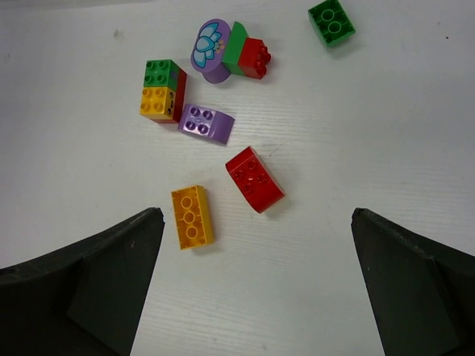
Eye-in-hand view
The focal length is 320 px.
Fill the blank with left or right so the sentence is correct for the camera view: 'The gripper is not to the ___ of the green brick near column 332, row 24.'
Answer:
Right.
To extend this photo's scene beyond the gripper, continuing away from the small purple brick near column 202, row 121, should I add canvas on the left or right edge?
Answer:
Right.
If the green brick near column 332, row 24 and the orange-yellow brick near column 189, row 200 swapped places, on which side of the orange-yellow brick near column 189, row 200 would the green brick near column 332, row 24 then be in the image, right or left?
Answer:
Left.
